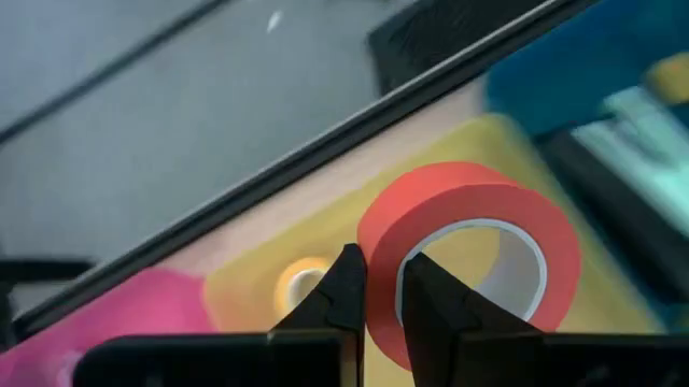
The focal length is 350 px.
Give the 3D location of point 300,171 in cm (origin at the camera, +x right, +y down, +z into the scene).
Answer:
(-4.3, -2.4, 32.0)

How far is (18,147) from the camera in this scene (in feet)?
4.953

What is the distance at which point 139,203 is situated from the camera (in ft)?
4.412

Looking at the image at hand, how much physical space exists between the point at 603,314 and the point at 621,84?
194 millimetres

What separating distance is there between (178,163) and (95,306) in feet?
3.861

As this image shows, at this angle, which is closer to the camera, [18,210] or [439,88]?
[439,88]

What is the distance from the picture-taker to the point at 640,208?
0.233 metres

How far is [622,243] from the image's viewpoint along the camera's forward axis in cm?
23.9

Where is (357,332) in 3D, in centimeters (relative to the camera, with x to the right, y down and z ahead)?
(0.2, 2.5, 6.4)

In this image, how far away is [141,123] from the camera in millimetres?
1410

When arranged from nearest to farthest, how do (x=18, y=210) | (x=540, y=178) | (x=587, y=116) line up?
(x=540, y=178) → (x=587, y=116) → (x=18, y=210)

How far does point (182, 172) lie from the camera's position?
1.334 metres

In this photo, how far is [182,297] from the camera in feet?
1.068

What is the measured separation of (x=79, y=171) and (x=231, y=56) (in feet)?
2.601

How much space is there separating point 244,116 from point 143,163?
455 millimetres

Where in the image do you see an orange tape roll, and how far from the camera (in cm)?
(473, 253), 29.3 cm

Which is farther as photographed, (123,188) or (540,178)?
(123,188)

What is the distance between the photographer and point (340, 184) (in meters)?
0.322
